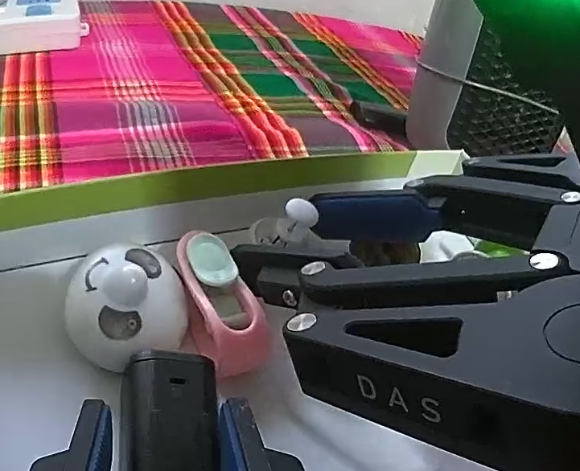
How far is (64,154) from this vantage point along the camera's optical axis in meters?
0.215

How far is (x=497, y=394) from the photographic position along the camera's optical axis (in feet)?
0.235

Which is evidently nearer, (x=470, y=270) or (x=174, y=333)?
(x=470, y=270)

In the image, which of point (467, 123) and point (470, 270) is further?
point (467, 123)

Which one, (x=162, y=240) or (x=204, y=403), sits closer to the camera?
(x=204, y=403)

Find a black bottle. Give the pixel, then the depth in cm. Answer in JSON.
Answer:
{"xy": [169, 449], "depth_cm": 10.6}

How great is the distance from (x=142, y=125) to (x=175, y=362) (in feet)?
0.523

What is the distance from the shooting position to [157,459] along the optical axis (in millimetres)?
103

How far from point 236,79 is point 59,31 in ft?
0.415

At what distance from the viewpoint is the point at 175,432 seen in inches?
4.34

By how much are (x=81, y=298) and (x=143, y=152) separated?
0.113 meters

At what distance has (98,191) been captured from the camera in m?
0.156

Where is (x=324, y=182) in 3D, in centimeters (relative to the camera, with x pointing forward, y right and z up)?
(21.1, 1.5, 2.2)

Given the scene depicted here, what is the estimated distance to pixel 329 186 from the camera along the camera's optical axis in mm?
214

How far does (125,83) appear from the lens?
0.282m

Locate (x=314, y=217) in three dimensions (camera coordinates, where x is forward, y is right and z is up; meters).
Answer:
(0.175, 0.009, 0.006)

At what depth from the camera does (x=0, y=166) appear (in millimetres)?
197

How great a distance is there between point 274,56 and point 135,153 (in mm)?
187
